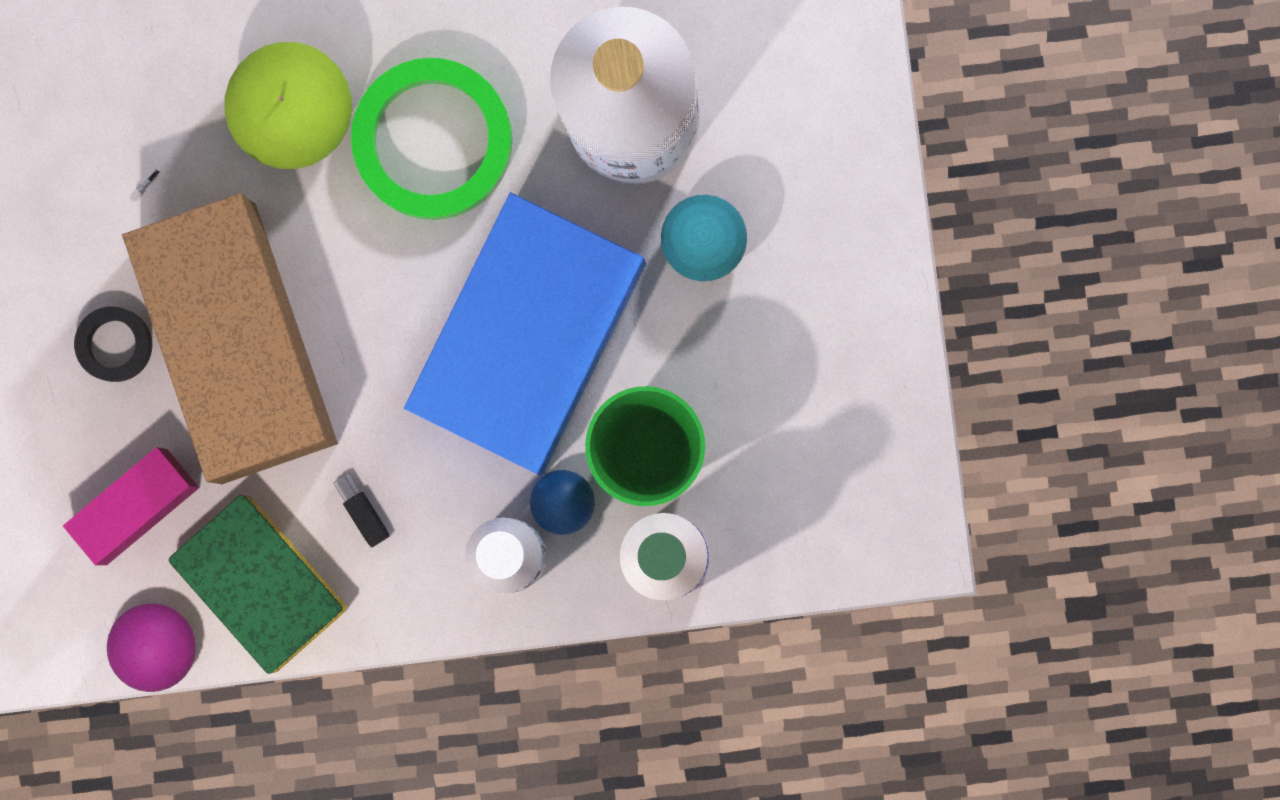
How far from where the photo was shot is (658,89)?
102.70 inches

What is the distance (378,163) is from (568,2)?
16.7cm

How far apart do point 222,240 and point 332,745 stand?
77.4 centimetres

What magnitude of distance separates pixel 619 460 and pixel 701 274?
13.7 centimetres

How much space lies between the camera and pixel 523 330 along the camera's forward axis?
2813mm

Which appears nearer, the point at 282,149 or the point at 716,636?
the point at 282,149

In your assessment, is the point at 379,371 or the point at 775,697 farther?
the point at 775,697

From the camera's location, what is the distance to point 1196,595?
345.6 cm

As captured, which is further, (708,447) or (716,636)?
(716,636)

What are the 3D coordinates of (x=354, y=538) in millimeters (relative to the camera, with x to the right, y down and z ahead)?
(-189, 91, 2872)

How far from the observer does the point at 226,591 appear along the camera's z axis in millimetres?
2836

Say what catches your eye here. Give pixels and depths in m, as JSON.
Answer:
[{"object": "block", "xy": [131, 506], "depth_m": 2.823}, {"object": "ball", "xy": [562, 502], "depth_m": 2.826}]

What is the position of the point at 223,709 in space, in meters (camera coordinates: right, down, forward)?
(-0.333, 0.247, 3.475)

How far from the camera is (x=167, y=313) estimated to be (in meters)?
2.796

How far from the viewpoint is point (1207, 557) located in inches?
136.12

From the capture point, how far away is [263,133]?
281.3 centimetres

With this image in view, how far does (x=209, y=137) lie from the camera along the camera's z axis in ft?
9.464

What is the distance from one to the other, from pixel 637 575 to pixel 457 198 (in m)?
0.298
